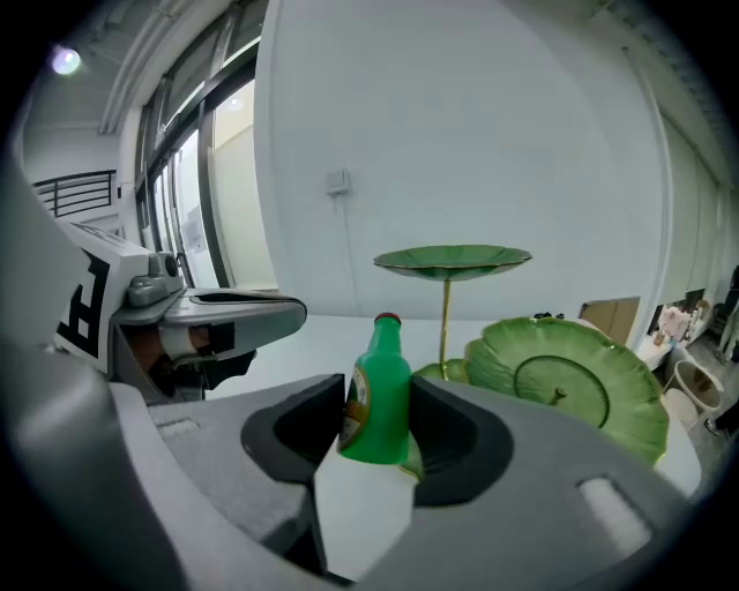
**Estimate the camera's range to the surface at (343, 171).**
53.6 cm from the camera.

**Report the depth value at the surface at (472, 300).**
Around 61.9 cm.

**What's the 3D distance the surface at (443, 372) to the surface at (472, 300)?**
The distance is about 47.9 cm.

**What's the camera depth reading for the surface at (482, 157)?**
It's 44.2 cm away.

**Between the surface at (286, 402) and the surface at (265, 368), which is at greater depth?**
The surface at (265, 368) is further away.

**Compare the depth of the surface at (260, 246) and the surface at (443, 372); which is closer to the camera?**
That's the surface at (443, 372).

